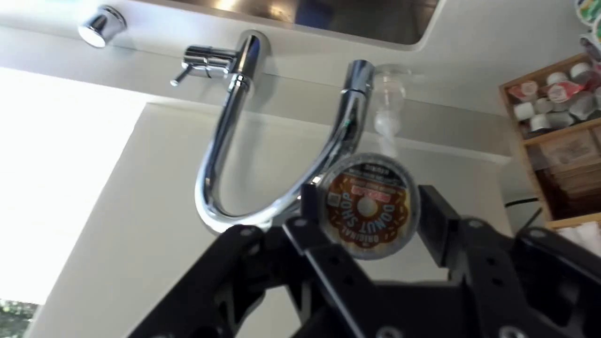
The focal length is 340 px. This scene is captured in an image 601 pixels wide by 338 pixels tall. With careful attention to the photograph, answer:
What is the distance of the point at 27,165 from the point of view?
689 millimetres

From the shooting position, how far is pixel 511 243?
12.3 centimetres

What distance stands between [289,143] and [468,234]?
49.7 cm

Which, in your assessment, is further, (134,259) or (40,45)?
(40,45)

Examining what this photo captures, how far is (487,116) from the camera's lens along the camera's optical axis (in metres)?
0.67

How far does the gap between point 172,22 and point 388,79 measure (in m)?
0.38

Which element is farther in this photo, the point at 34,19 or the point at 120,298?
the point at 34,19

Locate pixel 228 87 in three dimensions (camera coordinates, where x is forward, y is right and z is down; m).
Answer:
(0.549, -0.118, -0.133)

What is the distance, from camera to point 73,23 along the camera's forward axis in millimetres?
605

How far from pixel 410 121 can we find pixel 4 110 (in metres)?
0.76

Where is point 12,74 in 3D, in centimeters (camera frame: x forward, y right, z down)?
(59.4, -49.9, -16.4)

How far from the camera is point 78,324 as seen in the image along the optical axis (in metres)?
0.42

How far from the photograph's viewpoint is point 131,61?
0.63 metres

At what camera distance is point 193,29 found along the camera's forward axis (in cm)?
59.2

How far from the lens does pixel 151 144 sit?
0.56 meters

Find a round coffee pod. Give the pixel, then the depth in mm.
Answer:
(368,188), 161 mm

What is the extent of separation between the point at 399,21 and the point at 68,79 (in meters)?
0.56

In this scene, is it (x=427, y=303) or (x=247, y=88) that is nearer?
(x=427, y=303)
